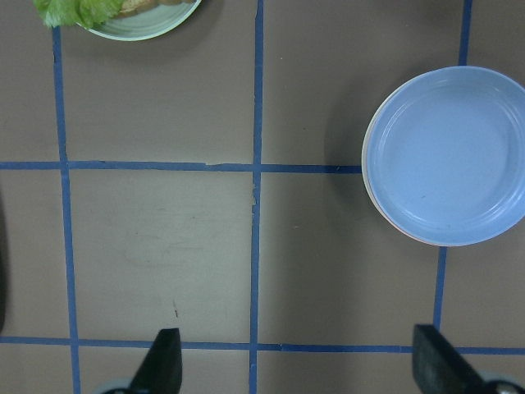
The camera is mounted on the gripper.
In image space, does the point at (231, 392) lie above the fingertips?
no
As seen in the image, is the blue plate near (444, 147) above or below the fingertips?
above
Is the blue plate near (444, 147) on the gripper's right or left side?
right
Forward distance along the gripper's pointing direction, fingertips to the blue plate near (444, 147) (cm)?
31.4 cm
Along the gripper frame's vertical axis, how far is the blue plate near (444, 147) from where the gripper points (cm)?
up: 8.5 cm
